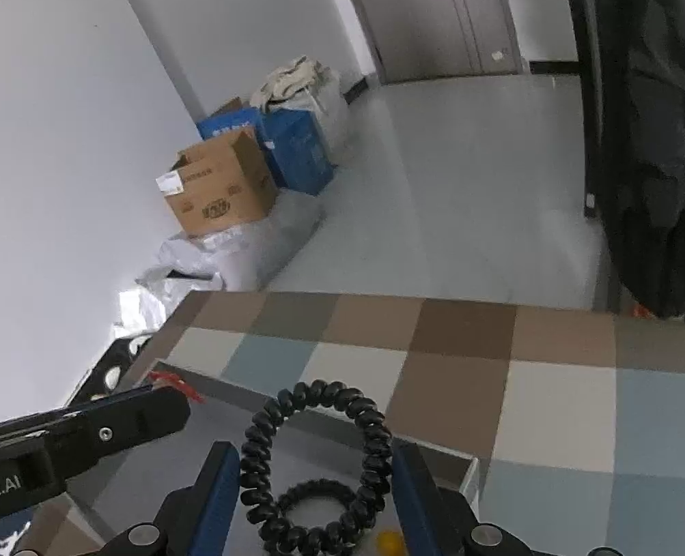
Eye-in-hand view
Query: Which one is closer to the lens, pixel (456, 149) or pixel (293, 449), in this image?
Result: Pixel (293, 449).
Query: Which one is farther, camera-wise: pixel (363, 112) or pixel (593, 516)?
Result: Pixel (363, 112).
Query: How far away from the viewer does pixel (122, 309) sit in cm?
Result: 103.1 centimeters.
